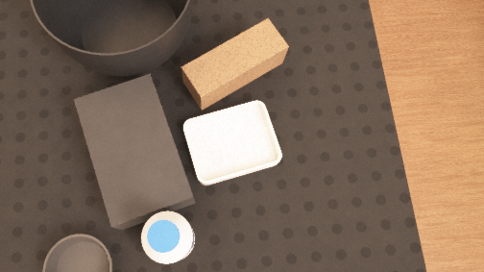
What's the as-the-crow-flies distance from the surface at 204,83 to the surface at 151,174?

12.7 centimeters

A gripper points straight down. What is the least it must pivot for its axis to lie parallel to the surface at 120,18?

90 degrees

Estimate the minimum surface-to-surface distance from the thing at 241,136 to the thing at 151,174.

1.2 centimeters

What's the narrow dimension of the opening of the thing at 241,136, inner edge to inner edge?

7.8 centimeters

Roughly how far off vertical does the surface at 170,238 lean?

90 degrees

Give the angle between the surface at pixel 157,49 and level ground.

88 degrees

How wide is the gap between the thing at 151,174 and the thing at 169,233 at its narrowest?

0.5 centimeters

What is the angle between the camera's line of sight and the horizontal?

75 degrees

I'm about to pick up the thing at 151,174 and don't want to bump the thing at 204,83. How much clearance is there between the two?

3.8 centimeters

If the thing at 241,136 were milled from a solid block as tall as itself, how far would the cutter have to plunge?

1.3 centimeters

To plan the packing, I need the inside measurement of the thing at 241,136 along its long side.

10.1 centimeters

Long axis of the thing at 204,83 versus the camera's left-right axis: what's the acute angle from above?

33 degrees

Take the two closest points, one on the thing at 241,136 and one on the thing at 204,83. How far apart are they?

1.1 centimeters

